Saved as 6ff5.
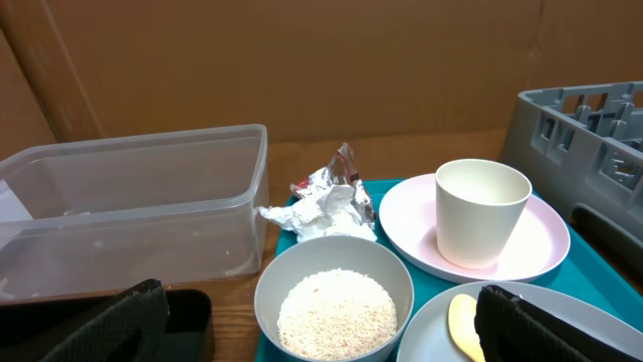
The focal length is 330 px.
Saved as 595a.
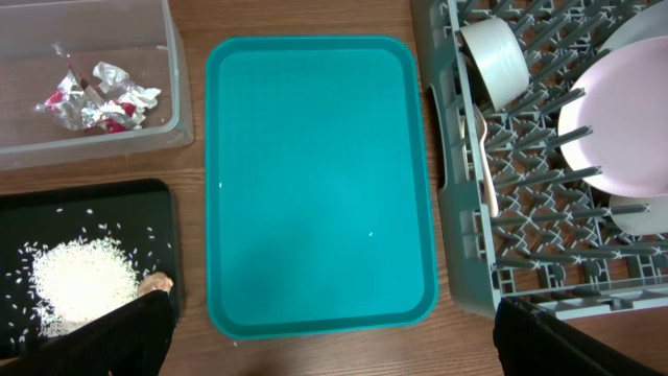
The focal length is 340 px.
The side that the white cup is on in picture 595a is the right.
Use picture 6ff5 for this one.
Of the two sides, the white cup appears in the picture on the right.
